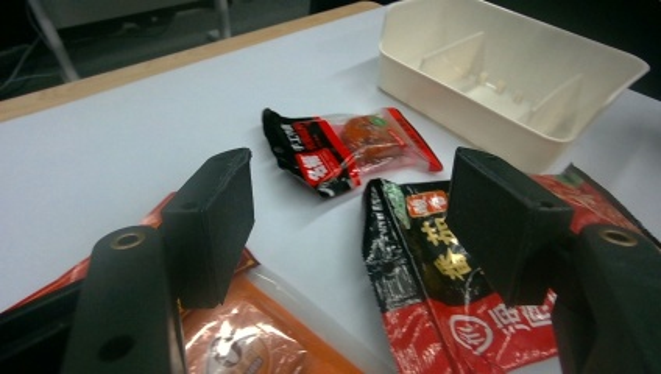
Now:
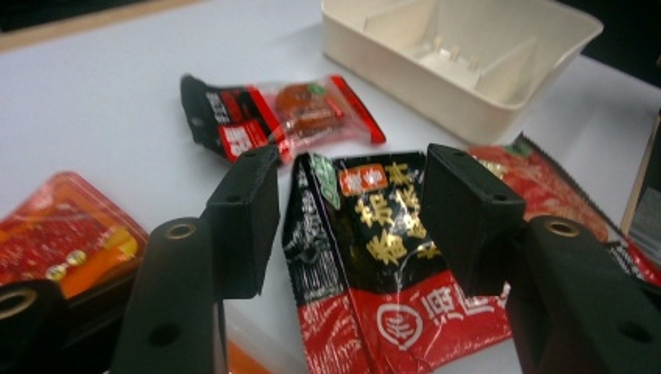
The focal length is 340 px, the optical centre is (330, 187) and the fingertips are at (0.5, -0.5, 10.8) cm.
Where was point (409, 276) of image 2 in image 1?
[475, 291]
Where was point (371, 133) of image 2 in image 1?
[429, 161]
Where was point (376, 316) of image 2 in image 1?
[449, 324]
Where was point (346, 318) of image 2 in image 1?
[427, 324]
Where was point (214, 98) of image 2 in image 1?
[288, 129]
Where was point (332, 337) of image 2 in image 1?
[415, 339]
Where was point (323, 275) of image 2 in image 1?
[402, 286]
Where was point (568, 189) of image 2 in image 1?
[621, 217]
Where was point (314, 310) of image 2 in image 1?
[396, 316]
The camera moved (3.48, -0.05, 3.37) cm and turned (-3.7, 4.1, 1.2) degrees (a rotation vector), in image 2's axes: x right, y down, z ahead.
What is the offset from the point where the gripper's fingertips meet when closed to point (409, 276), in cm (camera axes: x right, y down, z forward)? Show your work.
Match in image 1: (475, 291)
Lens distortion: small
With the camera's turn undone = (475, 291) rotated by (3.7, -4.1, -1.2) degrees = (447, 262)
Parallax in x = 447 − 409 = 38 px
Pixels from centre = 447 − 330 = 117 px
Depth = (focal length × move right − pixels from centre × move ahead) ÷ parallax = (340 × 3.48 − 117 × 3.37) ÷ 38 = (1183.2 − 394.29) ÷ 38 = 788.91 ÷ 38 = 20.8 cm
Right of the camera = (x − centre x) × depth ÷ focal length = (409 − 330) × 20.8 ÷ 340 = 4.8 cm
Down from the camera = (y − centre y) × depth ÷ focal length = (276 − 187) × 20.8 ÷ 340 = 5.4 cm
From the fingertips = (right, down, depth) − fingertips = (4.8, 5.4, 20.8) − (0.5, -0.5, 10.8) = (4.3, 5.9, 10.0) cm
Is that point where the fingertips would close? no
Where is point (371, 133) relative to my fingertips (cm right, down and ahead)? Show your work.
Match in image 1: (429, 161)
Lens distortion: small
With the camera's turn undone = (429, 161) rotated by (3.7, -4.1, -1.2) degrees = (403, 138)
Parallax in x = 403 − 371 = 32 px
Pixels from centre = 403 − 330 = 73 px
Depth = (focal length × move right − pixels from centre × move ahead) ÷ parallax = (340 × 3.48 − 73 × 3.37) ÷ 32 = (1183.2 − 246.01) ÷ 32 = 937.19 ÷ 32 = 29.3 cm
Right of the camera = (x − centre x) × depth ÷ focal length = (371 − 330) × 29.3 ÷ 340 = 3.5 cm
Down from the camera = (y − centre y) × depth ÷ focal length = (133 − 187) × 29.3 ÷ 340 = -4.7 cm
From the fingertips = (right, down, depth) − fingertips = (3.5, -4.7, 29.3) − (0.5, -0.5, 10.8) = (3.0, -4.2, 18.5) cm
Is that point where the fingertips would close? no
